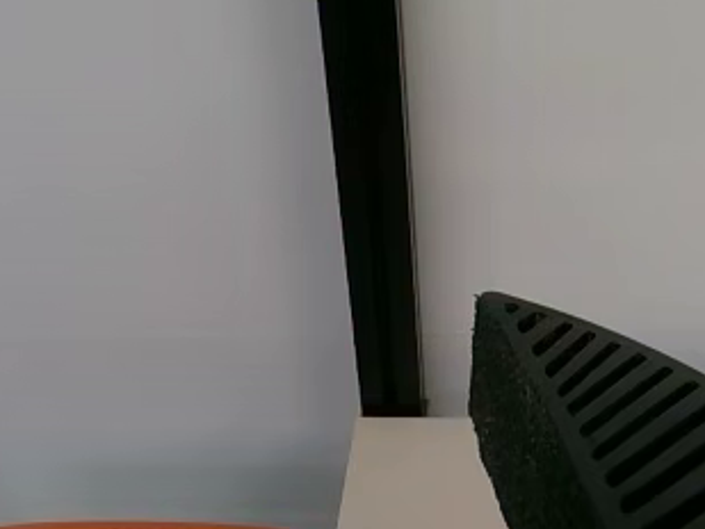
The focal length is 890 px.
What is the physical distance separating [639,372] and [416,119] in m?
0.458

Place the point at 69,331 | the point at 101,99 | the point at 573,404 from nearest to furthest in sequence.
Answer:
the point at 573,404, the point at 101,99, the point at 69,331

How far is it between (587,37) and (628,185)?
3.84 inches

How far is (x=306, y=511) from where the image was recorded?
2.368 feet

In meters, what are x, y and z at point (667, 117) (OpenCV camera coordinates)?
(0.184, -0.086, 0.539)

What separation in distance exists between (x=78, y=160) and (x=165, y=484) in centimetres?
29.1

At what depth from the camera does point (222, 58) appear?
1.754 ft

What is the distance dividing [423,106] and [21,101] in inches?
10.02

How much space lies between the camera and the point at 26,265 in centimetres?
62.3

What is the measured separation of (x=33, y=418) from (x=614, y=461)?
67.6 centimetres

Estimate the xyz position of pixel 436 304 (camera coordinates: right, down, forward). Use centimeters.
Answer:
(5.7, 2.8, 61.4)

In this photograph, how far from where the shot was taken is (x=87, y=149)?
57.3 centimetres

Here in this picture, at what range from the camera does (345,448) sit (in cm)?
67.1

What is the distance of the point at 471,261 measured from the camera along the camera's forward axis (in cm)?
59.6

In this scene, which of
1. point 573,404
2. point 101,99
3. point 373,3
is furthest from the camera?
point 101,99

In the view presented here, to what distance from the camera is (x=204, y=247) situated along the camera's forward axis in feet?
1.975

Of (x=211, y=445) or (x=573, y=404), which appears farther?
(x=211, y=445)

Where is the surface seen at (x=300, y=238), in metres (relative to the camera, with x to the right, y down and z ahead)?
(-0.036, -0.017, 0.592)

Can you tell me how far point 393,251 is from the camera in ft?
1.819

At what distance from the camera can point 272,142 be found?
22.05 inches

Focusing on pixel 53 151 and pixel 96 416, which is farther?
pixel 96 416

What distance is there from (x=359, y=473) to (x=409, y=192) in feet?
0.563

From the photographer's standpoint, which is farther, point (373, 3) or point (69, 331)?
point (69, 331)
